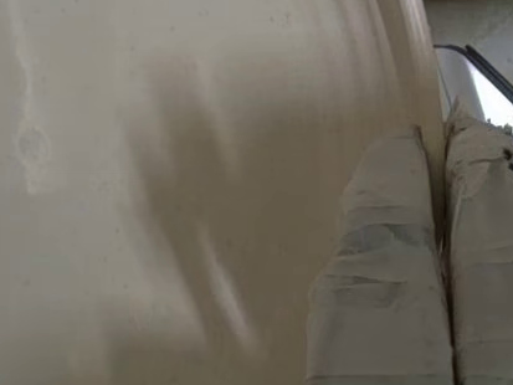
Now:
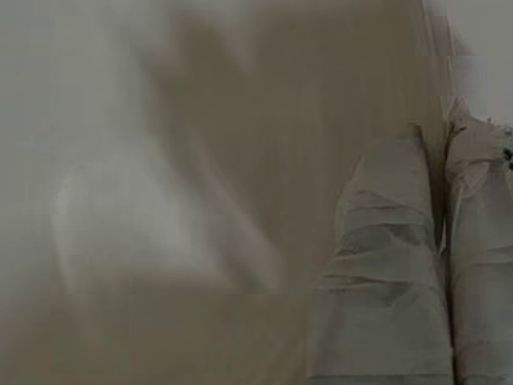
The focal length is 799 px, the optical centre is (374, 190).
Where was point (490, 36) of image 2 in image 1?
out of view
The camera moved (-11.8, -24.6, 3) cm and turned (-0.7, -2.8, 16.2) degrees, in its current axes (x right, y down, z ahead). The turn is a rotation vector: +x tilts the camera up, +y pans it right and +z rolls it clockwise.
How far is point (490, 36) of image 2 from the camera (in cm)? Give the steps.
In image 1: out of view, so can't triangulate
Depth ≈ 17.5 cm
